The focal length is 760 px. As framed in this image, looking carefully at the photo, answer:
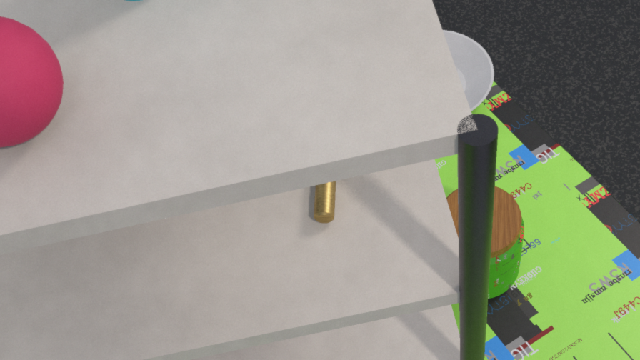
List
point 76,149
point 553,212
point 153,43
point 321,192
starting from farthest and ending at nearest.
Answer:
point 553,212
point 321,192
point 153,43
point 76,149

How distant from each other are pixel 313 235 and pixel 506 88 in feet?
5.699

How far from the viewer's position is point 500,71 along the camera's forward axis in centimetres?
214.2

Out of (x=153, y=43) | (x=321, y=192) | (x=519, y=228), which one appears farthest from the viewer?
(x=519, y=228)

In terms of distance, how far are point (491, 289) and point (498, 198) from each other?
95 millimetres

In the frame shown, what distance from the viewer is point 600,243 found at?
785 millimetres

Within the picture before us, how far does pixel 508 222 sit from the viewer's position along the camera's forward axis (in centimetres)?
70.3

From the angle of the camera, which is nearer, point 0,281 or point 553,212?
point 0,281

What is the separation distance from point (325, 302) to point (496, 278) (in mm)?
329

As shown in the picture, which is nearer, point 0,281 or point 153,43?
point 153,43

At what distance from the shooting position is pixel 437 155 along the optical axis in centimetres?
32.3

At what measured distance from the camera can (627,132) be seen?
196.7 cm

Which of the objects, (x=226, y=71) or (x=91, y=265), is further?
(x=91, y=265)

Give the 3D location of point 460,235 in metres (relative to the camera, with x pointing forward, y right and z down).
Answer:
(0.379, 0.070, 0.027)

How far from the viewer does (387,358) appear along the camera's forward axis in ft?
1.906

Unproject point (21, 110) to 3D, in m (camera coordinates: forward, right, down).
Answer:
(0.314, -0.123, -0.029)

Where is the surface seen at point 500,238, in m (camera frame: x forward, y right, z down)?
(0.696, 0.164, 0.053)

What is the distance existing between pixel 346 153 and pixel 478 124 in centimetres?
5.6

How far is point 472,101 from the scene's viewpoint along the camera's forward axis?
2.921 ft

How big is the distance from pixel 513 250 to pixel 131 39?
0.450 metres

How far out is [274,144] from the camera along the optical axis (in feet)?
1.065

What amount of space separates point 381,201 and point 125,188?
0.198 metres

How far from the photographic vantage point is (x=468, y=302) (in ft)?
1.427
